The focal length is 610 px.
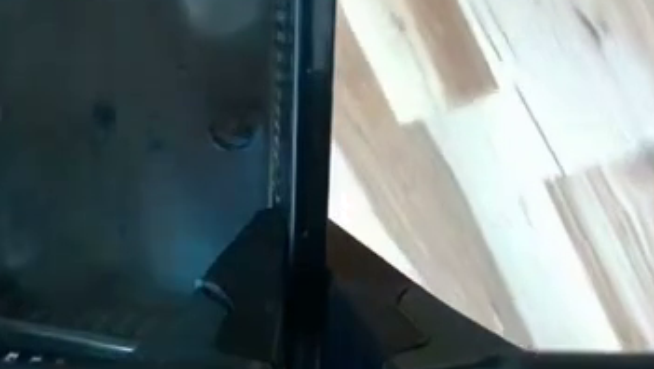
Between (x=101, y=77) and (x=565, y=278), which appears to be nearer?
(x=101, y=77)

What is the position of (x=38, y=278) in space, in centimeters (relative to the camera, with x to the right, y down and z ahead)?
(-10.0, 3.3, 20.1)

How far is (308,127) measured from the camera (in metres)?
0.082

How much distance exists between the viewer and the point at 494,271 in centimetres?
28.5

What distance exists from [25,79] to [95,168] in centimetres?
3.7

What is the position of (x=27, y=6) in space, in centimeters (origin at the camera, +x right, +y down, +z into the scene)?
(-9.2, -5.5, 17.1)

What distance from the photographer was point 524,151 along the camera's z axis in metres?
0.257

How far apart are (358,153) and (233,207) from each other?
12.0 centimetres

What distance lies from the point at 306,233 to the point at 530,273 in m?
0.212

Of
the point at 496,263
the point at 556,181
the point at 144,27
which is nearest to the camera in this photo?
the point at 144,27

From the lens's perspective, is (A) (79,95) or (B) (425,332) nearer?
(B) (425,332)

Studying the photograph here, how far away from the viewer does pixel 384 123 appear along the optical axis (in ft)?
0.902

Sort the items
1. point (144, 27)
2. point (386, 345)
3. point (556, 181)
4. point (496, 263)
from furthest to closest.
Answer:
point (496, 263), point (556, 181), point (144, 27), point (386, 345)

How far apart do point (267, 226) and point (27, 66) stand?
0.411ft

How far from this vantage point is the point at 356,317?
70 millimetres

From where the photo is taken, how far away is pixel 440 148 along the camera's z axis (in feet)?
0.886

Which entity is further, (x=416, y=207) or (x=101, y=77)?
(x=416, y=207)

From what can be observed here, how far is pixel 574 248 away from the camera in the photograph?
0.267m

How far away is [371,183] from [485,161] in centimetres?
5.3

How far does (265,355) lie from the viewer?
6.0 cm

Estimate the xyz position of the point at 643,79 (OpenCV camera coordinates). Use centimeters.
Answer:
(11.2, -3.8, 23.0)

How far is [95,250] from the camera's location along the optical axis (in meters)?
0.192

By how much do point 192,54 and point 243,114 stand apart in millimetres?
22
